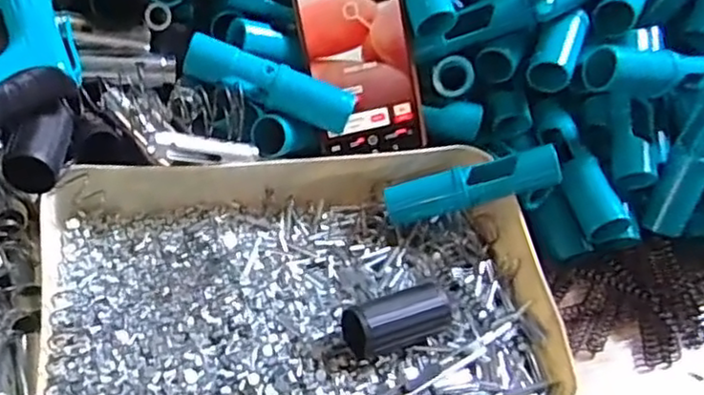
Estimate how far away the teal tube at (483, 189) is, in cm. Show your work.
Edge pixels: (385, 208), (560, 164)
True size ≈ 13.0 cm
Size in pixels = √((560 - 385)² + (208 - 164)²) = 180 px
Focal length ≈ 670 px
Depth = focal length · true size / size in pixels = 670 · 13.0 / 180 = 48.4 cm
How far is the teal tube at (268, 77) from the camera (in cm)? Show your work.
Edge pixels: (186, 49), (351, 115)
True size ≈ 12.3 cm
Size in pixels = √((351 - 186)² + (115 - 49)²) = 178 px
Depth = focal length · true size / size in pixels = 670 · 12.3 / 178 = 46.3 cm
